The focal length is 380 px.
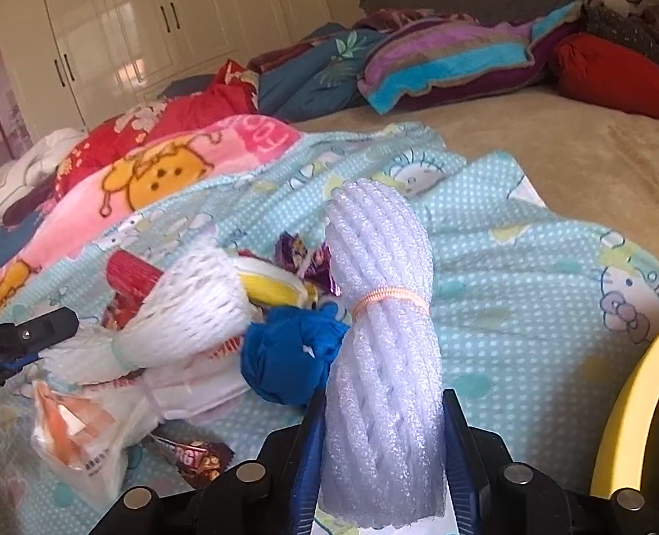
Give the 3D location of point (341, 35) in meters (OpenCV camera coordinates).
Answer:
(0.011, -0.590, 0.844)

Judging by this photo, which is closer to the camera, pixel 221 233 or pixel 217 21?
pixel 221 233

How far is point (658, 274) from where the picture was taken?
0.210 metres

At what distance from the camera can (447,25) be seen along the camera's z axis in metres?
0.670

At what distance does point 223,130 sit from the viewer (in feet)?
1.946

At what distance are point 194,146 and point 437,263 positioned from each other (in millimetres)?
469

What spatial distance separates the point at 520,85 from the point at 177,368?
2.573 feet

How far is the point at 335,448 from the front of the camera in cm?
9.7

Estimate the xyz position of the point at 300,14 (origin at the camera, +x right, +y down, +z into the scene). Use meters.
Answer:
(-0.295, -1.976, 2.512)

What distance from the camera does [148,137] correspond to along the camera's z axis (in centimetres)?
73.9

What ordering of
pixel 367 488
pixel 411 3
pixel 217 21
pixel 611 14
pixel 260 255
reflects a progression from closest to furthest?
pixel 367 488 < pixel 260 255 < pixel 611 14 < pixel 411 3 < pixel 217 21

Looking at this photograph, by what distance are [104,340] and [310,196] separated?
10.46 inches

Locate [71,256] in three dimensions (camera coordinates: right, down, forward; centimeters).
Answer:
(-41.2, -2.9, 50.7)

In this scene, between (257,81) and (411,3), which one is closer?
(257,81)

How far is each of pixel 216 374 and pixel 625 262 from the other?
0.284 metres

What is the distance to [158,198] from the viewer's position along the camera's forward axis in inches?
23.19

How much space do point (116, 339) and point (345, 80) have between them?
2.746ft

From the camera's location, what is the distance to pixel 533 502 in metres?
0.056

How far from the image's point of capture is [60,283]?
0.471 metres

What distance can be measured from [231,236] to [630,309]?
1.166 ft

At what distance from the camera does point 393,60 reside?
2.124 ft

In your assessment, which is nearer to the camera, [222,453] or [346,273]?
[346,273]

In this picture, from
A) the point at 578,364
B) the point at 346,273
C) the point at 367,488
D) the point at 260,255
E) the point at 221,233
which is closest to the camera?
the point at 367,488
